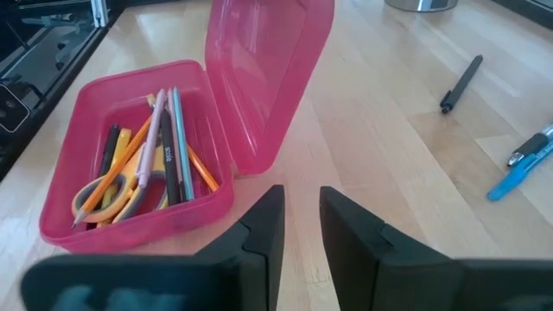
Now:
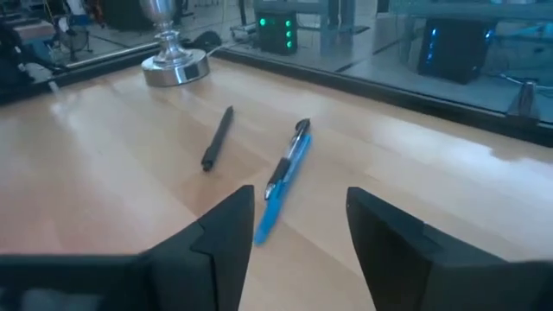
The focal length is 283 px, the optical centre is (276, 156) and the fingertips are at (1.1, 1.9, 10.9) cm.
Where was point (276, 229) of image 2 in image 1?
[512, 195]
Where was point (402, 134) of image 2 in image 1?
out of view
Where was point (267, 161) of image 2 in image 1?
[514, 129]
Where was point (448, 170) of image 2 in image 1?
out of view
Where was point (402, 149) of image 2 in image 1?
out of view
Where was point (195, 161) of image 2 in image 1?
[433, 100]
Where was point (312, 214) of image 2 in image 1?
out of view
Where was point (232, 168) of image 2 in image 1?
[471, 121]
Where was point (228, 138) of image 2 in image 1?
[469, 88]
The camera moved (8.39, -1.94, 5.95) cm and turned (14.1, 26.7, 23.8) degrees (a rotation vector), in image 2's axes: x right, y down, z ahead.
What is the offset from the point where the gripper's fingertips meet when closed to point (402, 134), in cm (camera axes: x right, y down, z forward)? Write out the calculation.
Same point in image 1: out of view, so can't triangulate
Depth by eye ≈ 32.4 cm
Right of the camera ≈ 14.6 cm
Down from the camera ≈ -2.6 cm
Offset = (right, down, depth) - fingertips = (14.6, -2.6, 32.4) - (1.1, 1.9, 10.9) = (13.5, -4.5, 21.5) cm
If I closed now, would that point be between the fingertips? no
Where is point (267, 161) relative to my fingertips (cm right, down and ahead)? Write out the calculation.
Same point in image 1: (514, 129)
Lens distortion: small
Corrected for the turn = (514, 129) rotated by (-14.1, -26.7, -23.8) degrees = (333, 147)
Disparity in x = 333 - 267 = 66 px
Pixels from centre = 333 - 276 = 57 px
Depth = (focal length * move right - pixels from centre * move ahead) / disparity = (283 * 8.39 - 57 * 5.95) / 66 = (2374.37 - 339.15) / 66 = 2035.22 / 66 = 30.8 cm
Right of the camera = (x - centre x) * depth / focal length = (267 - 276) * 30.8 / 283 = -1.0 cm
Down from the camera = (y - centre y) * depth / focal length = (161 - 156) * 30.8 / 283 = 0.5 cm
Offset = (right, down, depth) - fingertips = (-1.0, 0.5, 30.8) - (1.1, 1.9, 10.9) = (-2.1, -1.4, 19.9) cm
If I closed now, would that point be between the fingertips? no
